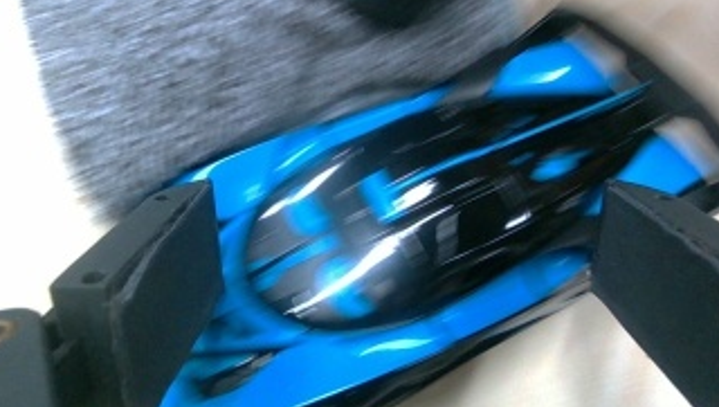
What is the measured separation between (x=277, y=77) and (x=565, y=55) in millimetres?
81

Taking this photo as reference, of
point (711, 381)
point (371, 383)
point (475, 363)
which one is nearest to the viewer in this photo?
point (711, 381)

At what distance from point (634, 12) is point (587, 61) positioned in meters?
0.08

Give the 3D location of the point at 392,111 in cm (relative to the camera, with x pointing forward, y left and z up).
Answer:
(12.1, -0.8, 2.3)

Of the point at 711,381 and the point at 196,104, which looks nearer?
the point at 711,381

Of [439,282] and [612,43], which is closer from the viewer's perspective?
[439,282]

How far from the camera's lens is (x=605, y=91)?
0.407 ft

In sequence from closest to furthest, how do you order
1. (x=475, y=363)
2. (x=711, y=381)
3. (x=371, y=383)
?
(x=711, y=381), (x=371, y=383), (x=475, y=363)

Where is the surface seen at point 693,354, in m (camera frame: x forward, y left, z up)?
(0.070, -0.047, -0.021)

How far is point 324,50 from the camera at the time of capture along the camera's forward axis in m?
0.14

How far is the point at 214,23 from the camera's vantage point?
13.9cm

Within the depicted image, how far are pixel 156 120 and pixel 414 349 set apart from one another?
9.0 cm

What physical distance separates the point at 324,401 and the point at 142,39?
0.357 feet

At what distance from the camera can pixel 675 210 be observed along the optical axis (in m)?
0.08

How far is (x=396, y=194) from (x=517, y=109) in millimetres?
40

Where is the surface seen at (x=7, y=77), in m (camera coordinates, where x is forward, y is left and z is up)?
(0.155, 0.114, 0.041)

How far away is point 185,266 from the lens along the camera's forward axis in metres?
0.08

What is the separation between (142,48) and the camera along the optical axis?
0.14m

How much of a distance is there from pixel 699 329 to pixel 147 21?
146mm

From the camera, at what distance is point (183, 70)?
0.14m

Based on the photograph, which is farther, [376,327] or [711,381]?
[376,327]

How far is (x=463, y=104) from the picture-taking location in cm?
11.9

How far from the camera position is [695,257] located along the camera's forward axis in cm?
6.8
